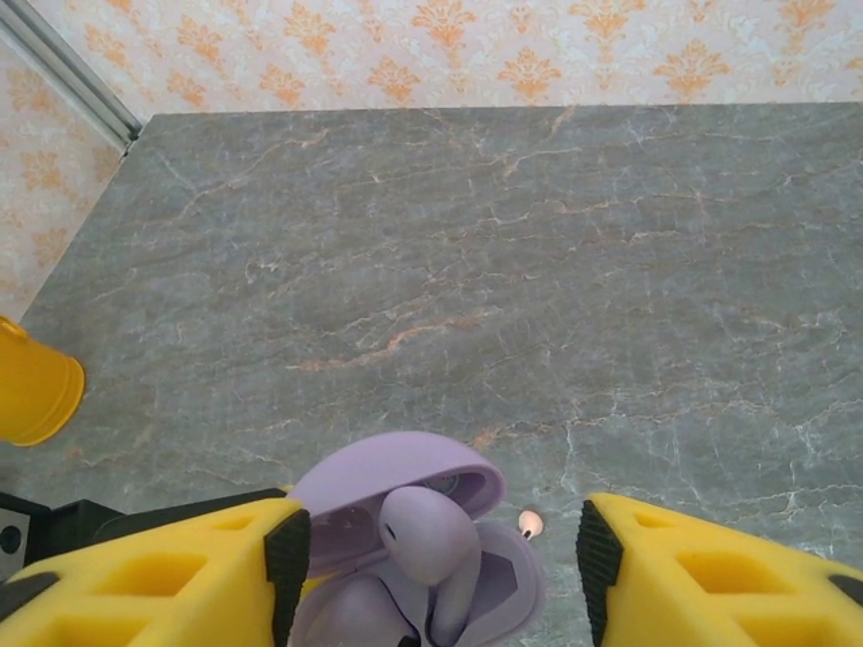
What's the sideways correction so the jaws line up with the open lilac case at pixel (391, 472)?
Left: 0.008 m
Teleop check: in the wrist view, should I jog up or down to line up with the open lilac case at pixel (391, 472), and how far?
Up: 0.006 m
